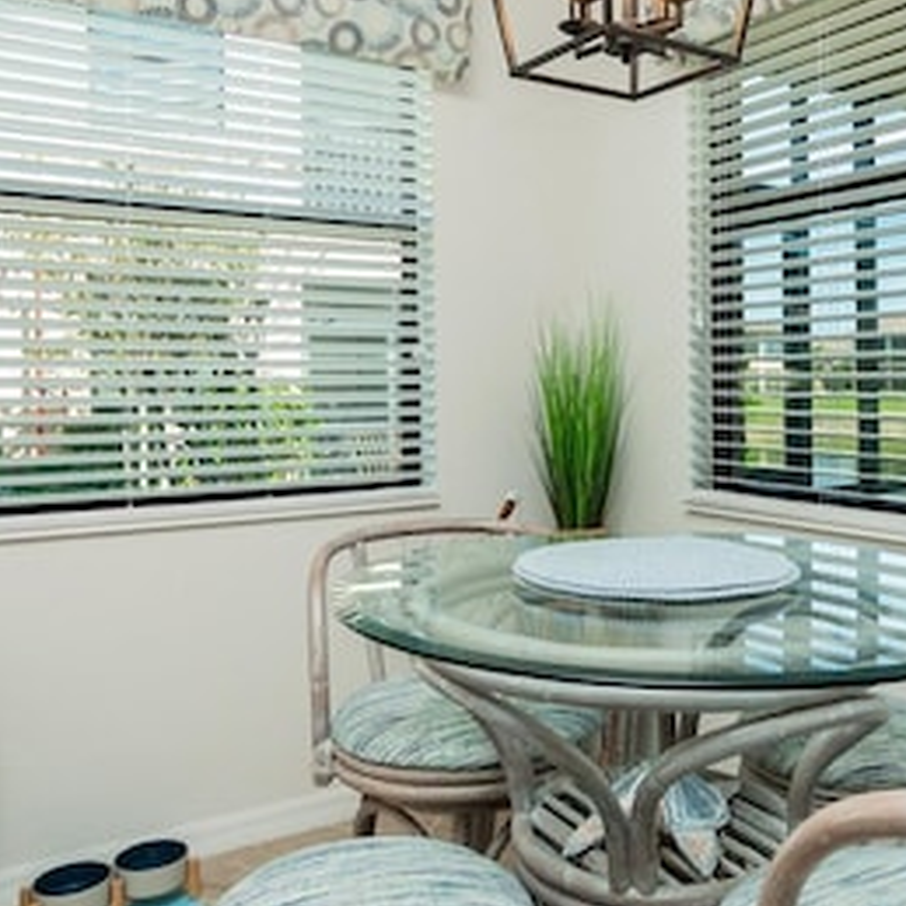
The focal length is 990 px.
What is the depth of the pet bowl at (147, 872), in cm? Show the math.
Endpoints: (113, 866), (190, 866)
True size ~ 18.4 cm
Size in pixels = 190 - 113 = 77 px
Depth = focal length * true size / size in pixels = 990 * 18.4 / 77 = 236.6 cm
